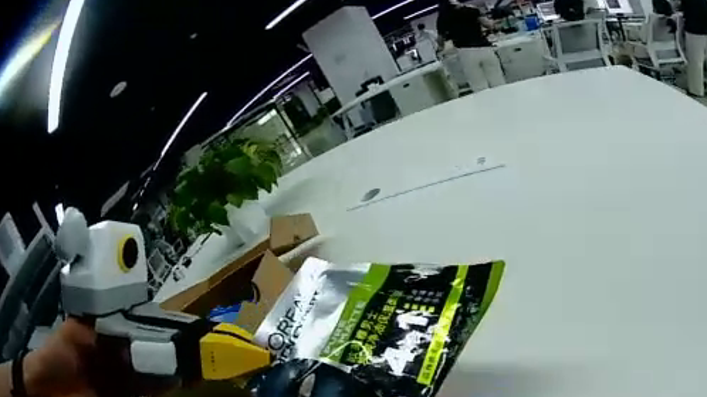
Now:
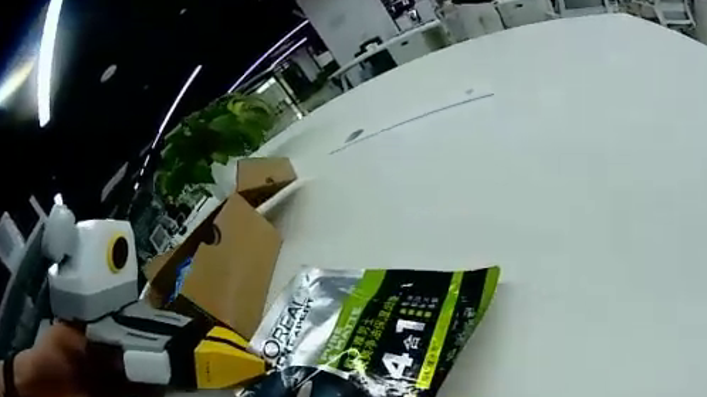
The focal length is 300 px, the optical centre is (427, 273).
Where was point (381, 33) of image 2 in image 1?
[382, 72]
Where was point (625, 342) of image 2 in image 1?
[608, 392]
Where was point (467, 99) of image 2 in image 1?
[479, 170]
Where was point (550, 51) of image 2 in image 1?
[551, 114]
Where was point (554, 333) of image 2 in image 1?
[556, 388]
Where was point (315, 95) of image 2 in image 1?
[315, 131]
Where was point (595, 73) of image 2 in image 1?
[593, 141]
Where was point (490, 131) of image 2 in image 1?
[500, 205]
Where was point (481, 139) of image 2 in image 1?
[493, 214]
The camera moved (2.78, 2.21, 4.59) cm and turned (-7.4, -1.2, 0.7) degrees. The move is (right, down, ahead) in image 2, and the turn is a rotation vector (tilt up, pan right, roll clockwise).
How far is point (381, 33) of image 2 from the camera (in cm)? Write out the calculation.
Same point in image 1: (382, 72)
Lens distortion: too large to triangulate
Estimated depth ≈ 394.3 cm
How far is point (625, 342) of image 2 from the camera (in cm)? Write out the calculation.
Same point in image 1: (608, 392)
Lens distortion: too large to triangulate
Estimated depth ≈ 11.7 cm
